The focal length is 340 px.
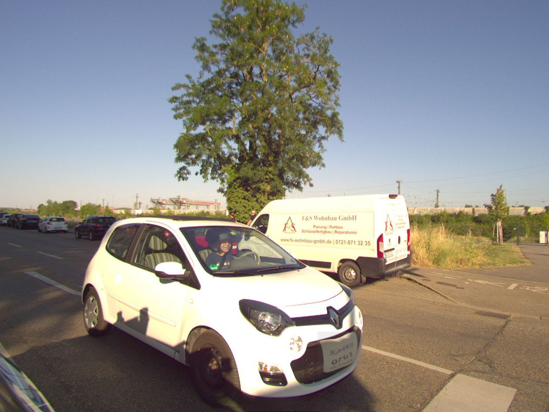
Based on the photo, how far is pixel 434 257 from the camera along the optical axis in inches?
485

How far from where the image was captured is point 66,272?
9.25 meters

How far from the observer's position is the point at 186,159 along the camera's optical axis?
22801 millimetres

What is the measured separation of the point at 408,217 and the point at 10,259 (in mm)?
12916

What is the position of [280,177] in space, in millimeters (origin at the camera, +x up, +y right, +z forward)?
(1824, 376, 22480)

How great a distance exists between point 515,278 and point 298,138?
14.1 metres

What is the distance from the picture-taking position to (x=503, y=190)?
3209 centimetres

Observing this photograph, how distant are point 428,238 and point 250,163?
449 inches

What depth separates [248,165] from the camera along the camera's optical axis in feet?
67.8

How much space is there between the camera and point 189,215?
3803mm

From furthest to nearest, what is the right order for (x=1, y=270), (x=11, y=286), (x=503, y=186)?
(x=503, y=186) > (x=1, y=270) > (x=11, y=286)

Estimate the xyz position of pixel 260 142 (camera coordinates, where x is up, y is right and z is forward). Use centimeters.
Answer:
(375, -85, 2079)

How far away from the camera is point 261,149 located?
18756mm

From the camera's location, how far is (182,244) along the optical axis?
16.0 feet

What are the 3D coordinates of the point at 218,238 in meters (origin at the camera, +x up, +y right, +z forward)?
(-0.38, -0.68, 4.20)

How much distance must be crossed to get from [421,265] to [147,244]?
10.8m

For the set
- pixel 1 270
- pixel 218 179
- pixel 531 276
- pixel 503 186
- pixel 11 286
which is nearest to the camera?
pixel 11 286

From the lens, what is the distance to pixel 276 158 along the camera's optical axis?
22.0 meters

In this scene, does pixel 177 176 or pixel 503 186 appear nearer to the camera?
pixel 177 176

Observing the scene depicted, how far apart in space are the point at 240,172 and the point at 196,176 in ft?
14.7

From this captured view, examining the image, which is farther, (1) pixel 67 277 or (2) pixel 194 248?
(1) pixel 67 277

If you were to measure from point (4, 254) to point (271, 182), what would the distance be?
13.6m
